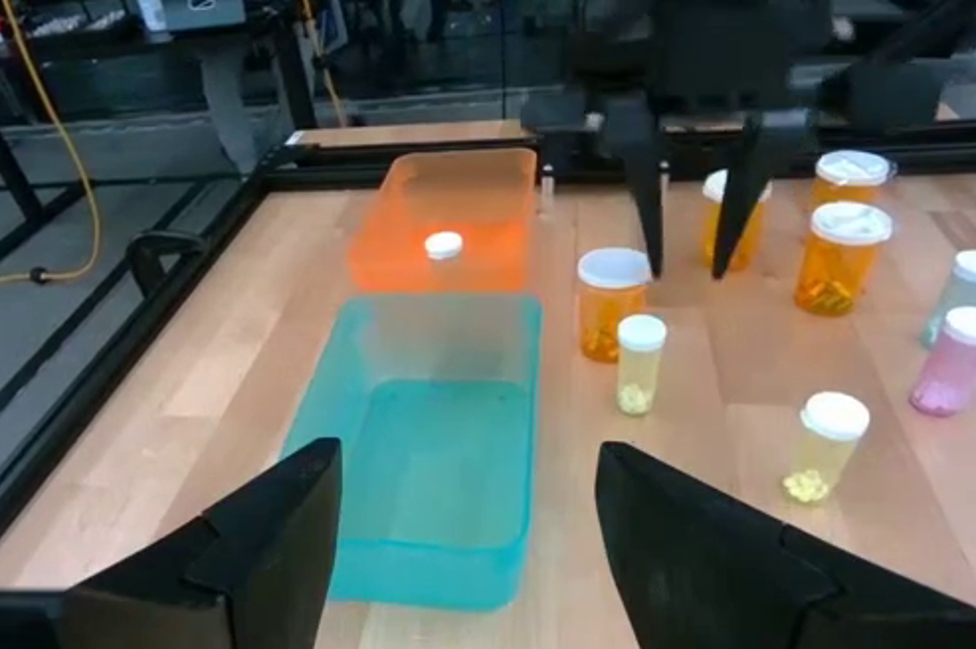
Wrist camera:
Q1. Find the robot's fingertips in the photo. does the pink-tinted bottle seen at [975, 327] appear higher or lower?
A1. higher

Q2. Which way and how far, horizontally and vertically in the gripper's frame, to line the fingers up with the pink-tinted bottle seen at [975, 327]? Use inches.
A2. right 11.2 in, down 1.6 in

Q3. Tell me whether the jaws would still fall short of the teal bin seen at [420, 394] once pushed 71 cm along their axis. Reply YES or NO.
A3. NO

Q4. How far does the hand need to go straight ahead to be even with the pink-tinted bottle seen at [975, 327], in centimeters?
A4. 22.5 cm

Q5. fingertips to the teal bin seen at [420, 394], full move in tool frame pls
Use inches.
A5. left 0.3 in, down 4.5 in, forward 12.2 in

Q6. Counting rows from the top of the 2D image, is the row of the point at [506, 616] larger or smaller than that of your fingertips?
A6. larger

